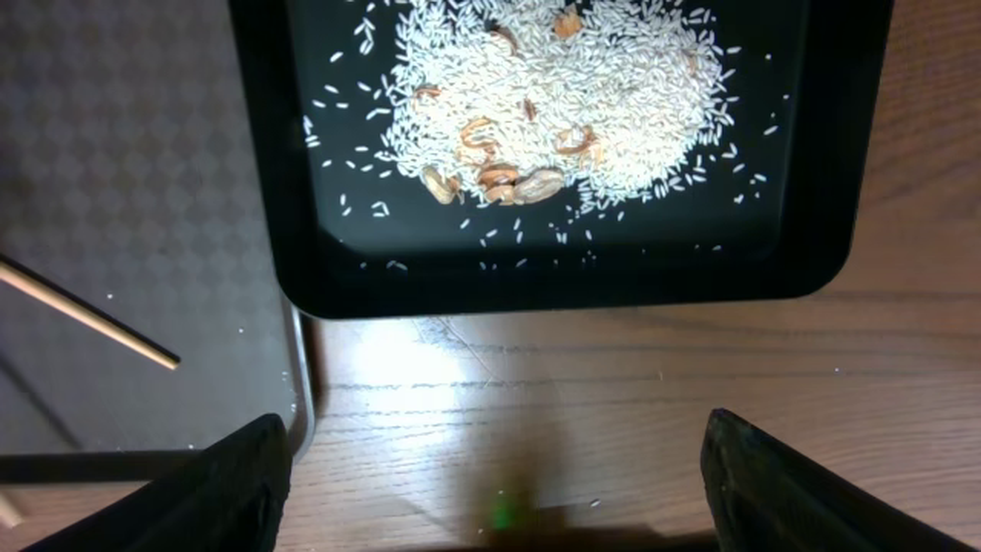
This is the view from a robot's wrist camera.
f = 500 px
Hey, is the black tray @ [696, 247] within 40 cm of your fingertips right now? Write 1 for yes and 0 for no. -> 1
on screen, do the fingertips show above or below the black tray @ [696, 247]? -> below
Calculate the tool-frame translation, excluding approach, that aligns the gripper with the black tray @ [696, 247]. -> 11.4 cm to the right / 2.9 cm down
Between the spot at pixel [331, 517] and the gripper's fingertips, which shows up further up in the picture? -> the gripper's fingertips
